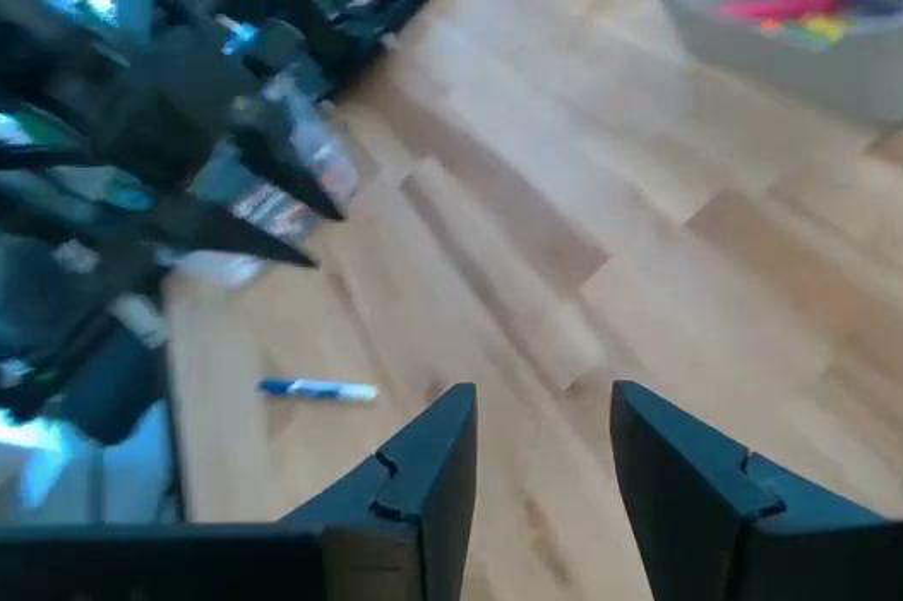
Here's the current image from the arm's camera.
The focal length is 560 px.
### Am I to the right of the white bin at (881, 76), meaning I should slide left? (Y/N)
N

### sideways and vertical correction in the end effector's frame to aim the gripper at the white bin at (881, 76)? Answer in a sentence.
The alignment correction needed for the white bin at (881, 76) in the gripper frame is 17.8 centimetres to the right and 6.8 centimetres up.

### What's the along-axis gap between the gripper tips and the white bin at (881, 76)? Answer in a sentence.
To be level with the white bin at (881, 76), the gripper must still advance 19.8 centimetres.

